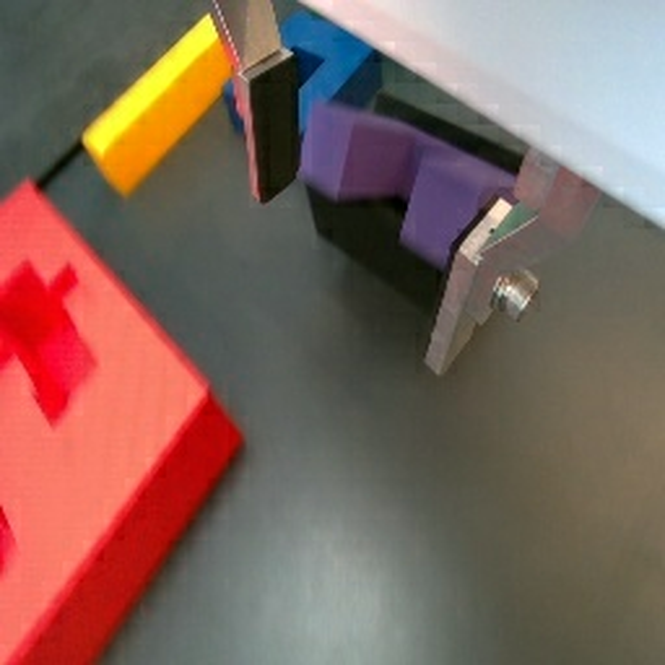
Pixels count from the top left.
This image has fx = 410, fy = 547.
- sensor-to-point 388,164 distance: 24.1 cm
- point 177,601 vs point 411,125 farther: point 411,125
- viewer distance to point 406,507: 21.4 cm
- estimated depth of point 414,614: 19.4 cm
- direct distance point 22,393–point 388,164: 23.1 cm
